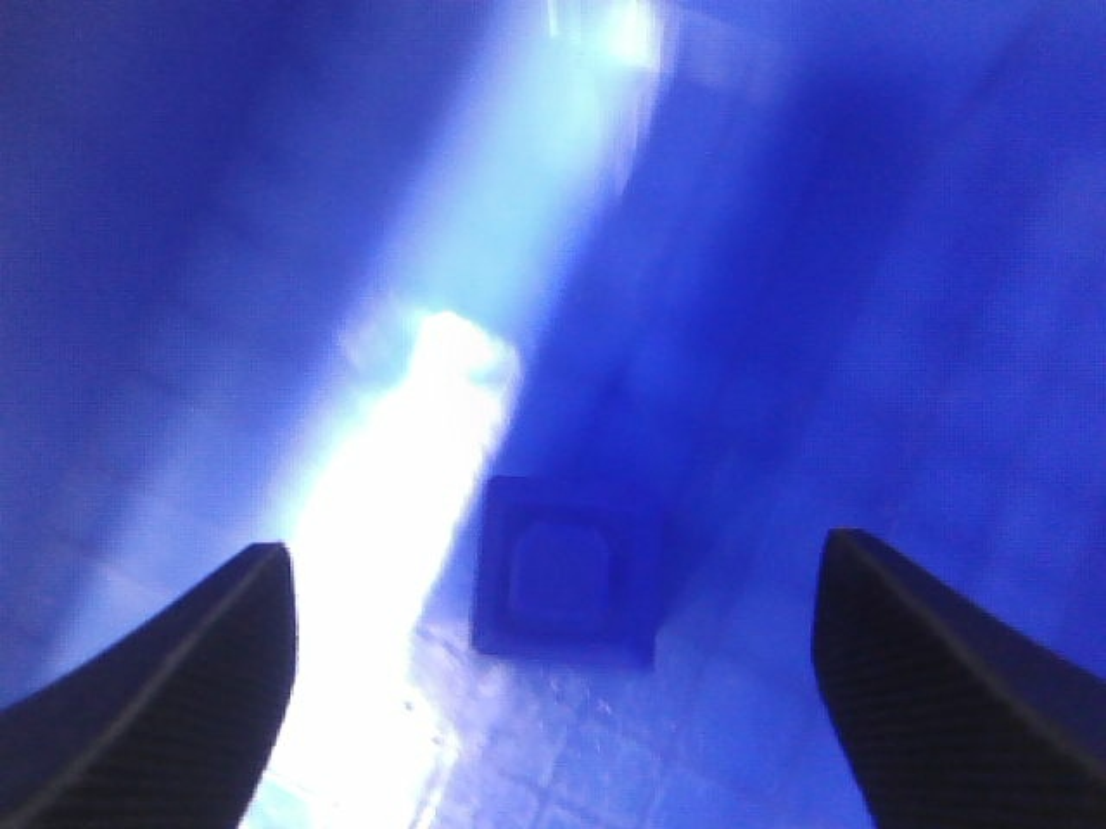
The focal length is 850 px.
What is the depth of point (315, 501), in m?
0.32
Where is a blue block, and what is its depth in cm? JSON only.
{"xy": [571, 551], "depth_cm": 19.9}
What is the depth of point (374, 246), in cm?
26.3
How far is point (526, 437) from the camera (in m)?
0.31
